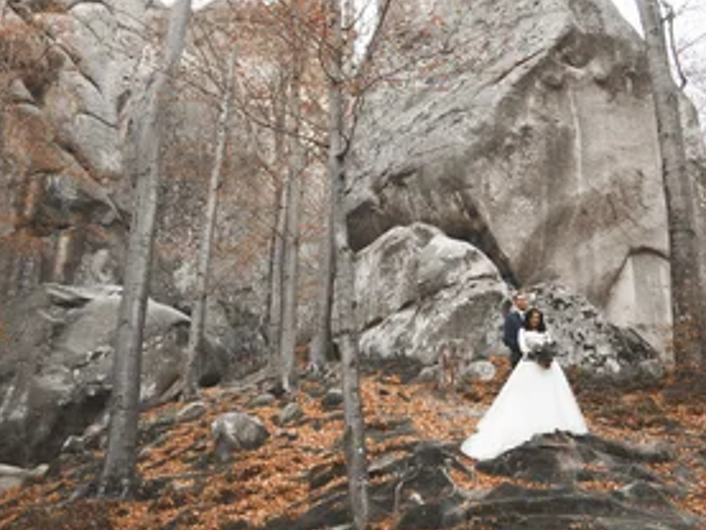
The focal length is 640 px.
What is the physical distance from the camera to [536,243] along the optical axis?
15.4 metres

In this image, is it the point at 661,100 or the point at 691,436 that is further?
the point at 661,100

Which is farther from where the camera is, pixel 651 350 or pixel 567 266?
pixel 567 266

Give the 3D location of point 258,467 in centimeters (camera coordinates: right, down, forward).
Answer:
(-130, 272, 855)

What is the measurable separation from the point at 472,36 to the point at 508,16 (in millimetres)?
1048

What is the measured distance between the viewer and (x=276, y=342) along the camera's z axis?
14.6 m

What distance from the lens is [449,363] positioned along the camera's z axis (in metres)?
11.5

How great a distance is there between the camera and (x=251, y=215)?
73.3ft

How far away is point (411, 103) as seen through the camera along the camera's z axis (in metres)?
18.4

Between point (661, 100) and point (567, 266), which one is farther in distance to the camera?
point (567, 266)

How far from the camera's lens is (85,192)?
63.0 feet

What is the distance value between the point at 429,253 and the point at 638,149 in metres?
5.86

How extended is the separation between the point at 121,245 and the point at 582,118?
13758 millimetres

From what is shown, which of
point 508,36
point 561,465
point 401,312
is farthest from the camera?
point 508,36

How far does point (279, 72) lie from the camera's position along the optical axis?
16.0 meters

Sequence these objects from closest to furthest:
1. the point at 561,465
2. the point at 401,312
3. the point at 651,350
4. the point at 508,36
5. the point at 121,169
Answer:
the point at 561,465, the point at 651,350, the point at 401,312, the point at 508,36, the point at 121,169

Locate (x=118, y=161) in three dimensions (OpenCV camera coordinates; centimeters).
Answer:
(-814, -357, 2148)

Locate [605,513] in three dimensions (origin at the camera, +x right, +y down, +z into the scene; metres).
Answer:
(1.96, 1.95, 5.20)

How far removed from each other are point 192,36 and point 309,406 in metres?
13.6

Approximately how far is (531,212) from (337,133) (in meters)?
9.36

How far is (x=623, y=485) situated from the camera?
19.3 feet

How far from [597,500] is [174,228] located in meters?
19.3

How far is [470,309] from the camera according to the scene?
13199mm
